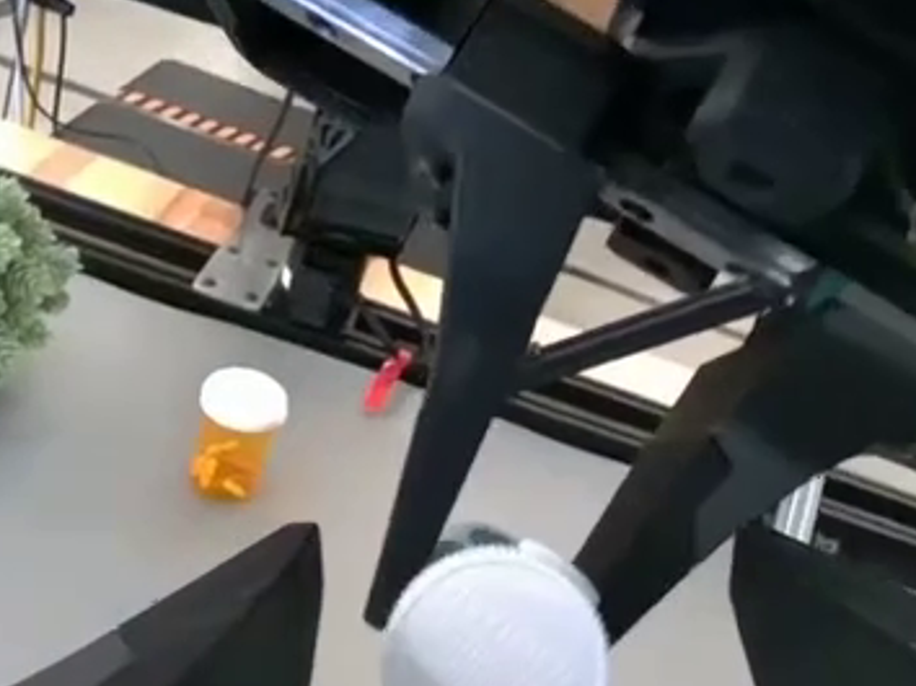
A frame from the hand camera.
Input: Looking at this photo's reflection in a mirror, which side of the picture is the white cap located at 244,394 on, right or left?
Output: right
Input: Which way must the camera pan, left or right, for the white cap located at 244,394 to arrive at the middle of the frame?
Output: left
